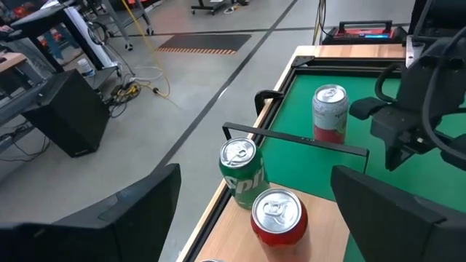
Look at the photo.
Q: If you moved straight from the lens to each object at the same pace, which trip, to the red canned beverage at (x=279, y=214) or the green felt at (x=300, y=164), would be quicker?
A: the red canned beverage
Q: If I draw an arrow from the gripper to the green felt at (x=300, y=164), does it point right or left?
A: right
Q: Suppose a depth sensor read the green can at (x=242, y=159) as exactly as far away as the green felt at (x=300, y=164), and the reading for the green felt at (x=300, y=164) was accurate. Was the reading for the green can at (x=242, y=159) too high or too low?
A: too high
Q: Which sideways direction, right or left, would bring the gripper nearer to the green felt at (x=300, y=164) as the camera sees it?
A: right
